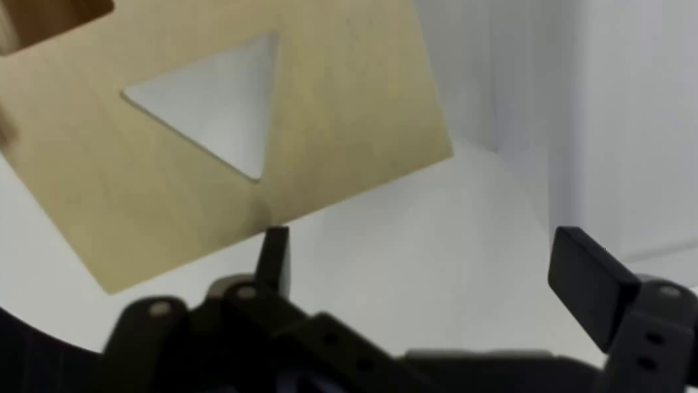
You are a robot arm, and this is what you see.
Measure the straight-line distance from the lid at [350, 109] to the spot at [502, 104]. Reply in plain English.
It comes to 6.4 inches.
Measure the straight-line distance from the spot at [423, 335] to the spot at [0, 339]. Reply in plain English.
It comes to 48.4 inches.
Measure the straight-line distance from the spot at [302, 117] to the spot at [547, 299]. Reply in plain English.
It comes to 11.4 inches.
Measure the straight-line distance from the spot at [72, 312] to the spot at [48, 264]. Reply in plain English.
It comes to 1.5 inches.
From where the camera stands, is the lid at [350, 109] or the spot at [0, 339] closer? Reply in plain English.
The lid at [350, 109], I think.
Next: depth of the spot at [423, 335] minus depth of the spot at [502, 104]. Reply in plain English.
Around 3.0 inches deeper.
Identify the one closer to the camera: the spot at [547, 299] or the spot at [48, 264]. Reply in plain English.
The spot at [48, 264].
